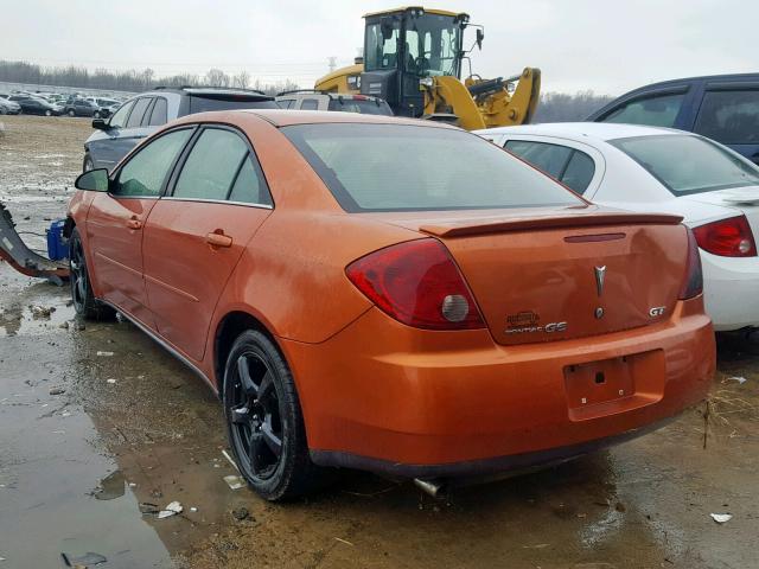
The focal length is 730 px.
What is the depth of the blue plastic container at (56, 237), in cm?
676.6
